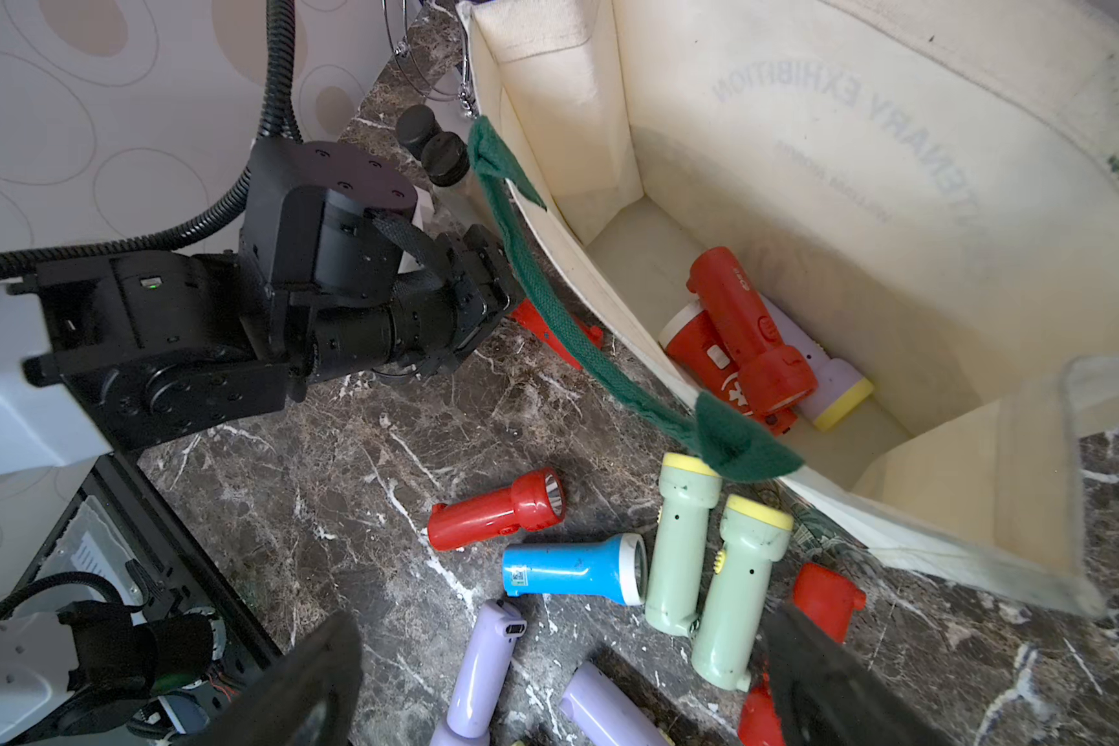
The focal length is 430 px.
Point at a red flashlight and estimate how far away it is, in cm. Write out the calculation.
Pixel: (528, 505)
Opposite edges: (428, 536), (563, 491)
Size in pixels = √((563 − 428)² + (536 − 491)²) = 142 px
Actual size ≈ 12.5 cm
Depth = focal length × actual size ÷ size in pixels = 430 × 12.5 ÷ 142 = 37.9 cm
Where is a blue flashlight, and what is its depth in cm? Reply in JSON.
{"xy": [601, 567], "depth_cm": 32.6}
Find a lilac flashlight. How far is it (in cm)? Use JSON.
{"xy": [601, 710], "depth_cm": 31.2}
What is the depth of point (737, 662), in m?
0.295
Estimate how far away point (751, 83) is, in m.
0.262
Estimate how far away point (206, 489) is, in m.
0.511
